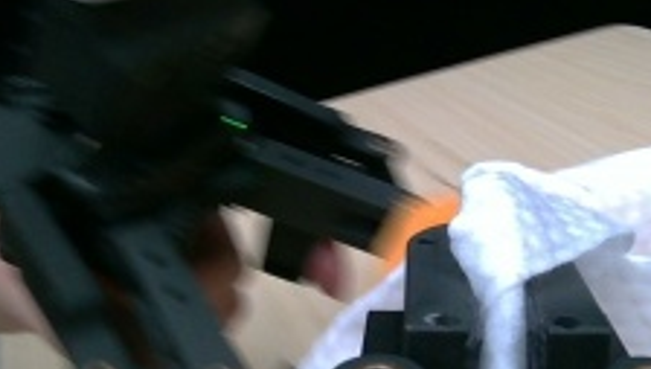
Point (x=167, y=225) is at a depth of 0.159 m.
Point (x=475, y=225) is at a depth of 0.093 m.
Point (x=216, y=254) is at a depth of 0.193 m.
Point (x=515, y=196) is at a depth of 0.097 m.
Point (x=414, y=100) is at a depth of 0.526 m.
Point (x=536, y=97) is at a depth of 0.501 m.
